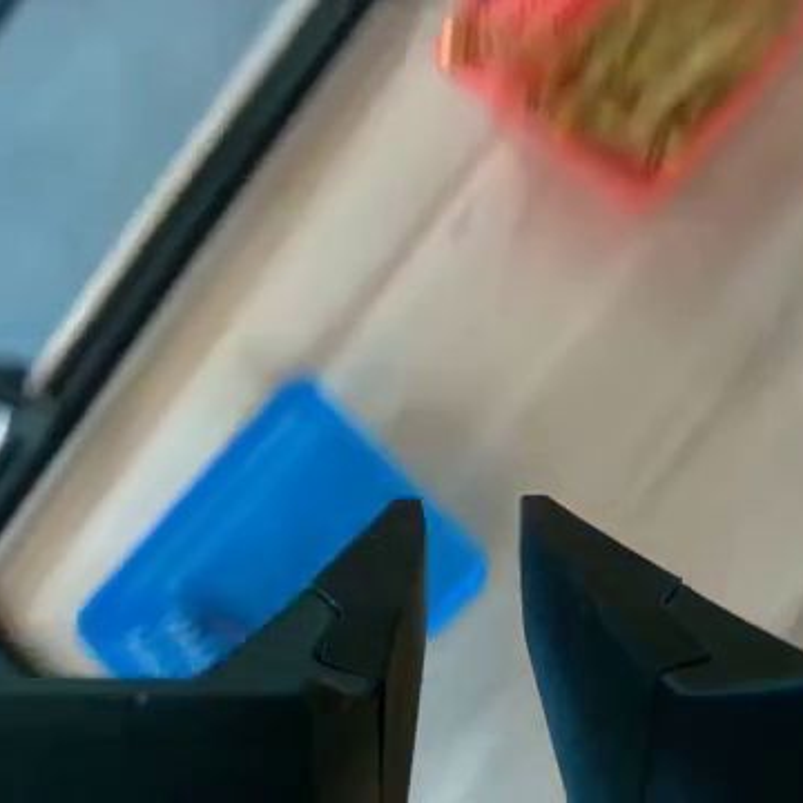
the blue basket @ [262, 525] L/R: Left
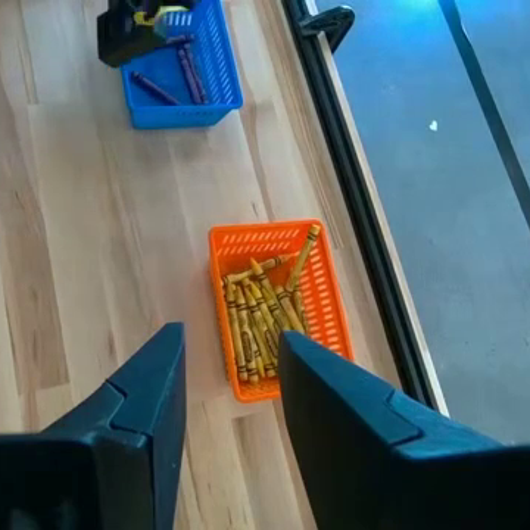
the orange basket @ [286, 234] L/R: Right
